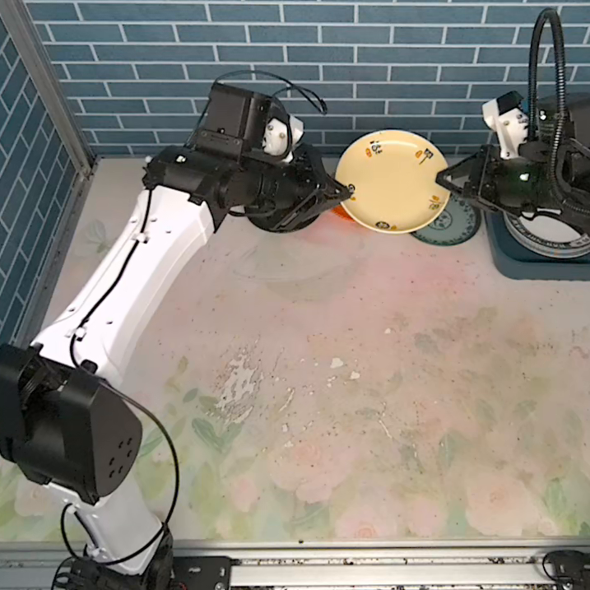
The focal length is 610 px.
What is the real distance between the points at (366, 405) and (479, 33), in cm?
65.3
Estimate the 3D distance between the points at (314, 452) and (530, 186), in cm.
48.6
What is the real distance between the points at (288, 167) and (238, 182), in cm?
11.4
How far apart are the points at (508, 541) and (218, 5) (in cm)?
92.9
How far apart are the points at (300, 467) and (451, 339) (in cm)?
30.9
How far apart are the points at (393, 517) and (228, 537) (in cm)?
22.1
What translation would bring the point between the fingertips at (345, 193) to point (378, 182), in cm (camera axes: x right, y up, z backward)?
4.4, 1.6, -0.8
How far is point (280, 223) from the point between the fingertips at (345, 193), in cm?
10.4
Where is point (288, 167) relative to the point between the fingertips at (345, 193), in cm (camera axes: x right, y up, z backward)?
-6.6, 2.8, 8.7
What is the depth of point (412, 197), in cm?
80.7
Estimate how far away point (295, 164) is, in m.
0.720
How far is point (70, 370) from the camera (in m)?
0.452
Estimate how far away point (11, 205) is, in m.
1.023
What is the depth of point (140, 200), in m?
0.550
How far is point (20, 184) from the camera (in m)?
1.062
